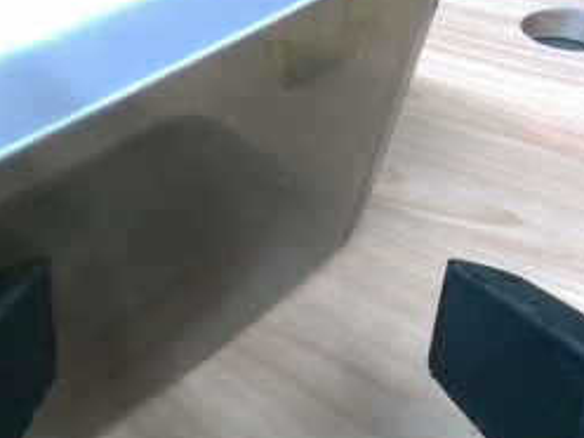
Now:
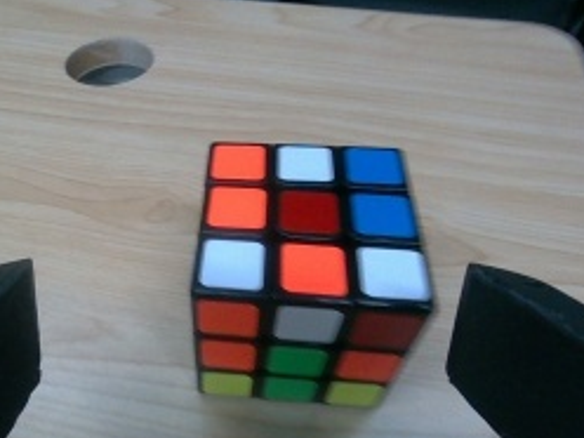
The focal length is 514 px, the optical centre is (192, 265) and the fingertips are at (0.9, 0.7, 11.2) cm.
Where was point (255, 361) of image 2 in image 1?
out of view
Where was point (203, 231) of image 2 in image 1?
out of view
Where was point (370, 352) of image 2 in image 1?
out of view
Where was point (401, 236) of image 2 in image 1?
out of view
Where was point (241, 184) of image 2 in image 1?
out of view
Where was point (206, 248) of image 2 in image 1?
out of view
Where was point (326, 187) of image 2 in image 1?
out of view
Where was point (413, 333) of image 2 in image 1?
out of view
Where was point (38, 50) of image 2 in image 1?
[488, 9]
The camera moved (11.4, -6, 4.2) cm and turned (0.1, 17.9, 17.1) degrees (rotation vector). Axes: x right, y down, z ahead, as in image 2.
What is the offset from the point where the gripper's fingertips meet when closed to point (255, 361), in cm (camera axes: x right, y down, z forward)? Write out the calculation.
Same point in image 1: out of view, so can't triangulate
Depth: about 14.0 cm
Right of the camera = (x - centre x) * depth / focal length = (255 - 192) * 14.0 / 514 = 1.7 cm
Down from the camera = (y - centre y) * depth / focal length = (361 - 265) * 14.0 / 514 = 2.6 cm
Offset = (right, down, depth) - fingertips = (1.7, 2.6, 14.0) - (0.9, 0.7, 11.2) = (0.8, 1.9, 2.8) cm
If I closed now, would that point be between the fingertips? no
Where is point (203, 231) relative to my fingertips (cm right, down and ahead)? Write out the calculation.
Same point in image 1: out of view, so can't triangulate
Depth: about 13.2 cm
Right of the camera = (x - centre x) * depth / focal length = (203 - 192) * 13.2 / 514 = 0.3 cm
Down from the camera = (y - centre y) * depth / focal length = (231 - 265) * 13.2 / 514 = -0.9 cm
Offset = (right, down, depth) - fingertips = (0.3, -0.9, 13.2) - (0.9, 0.7, 11.2) = (-0.6, -1.6, 2.0) cm
If I closed now, would that point be between the fingertips? no
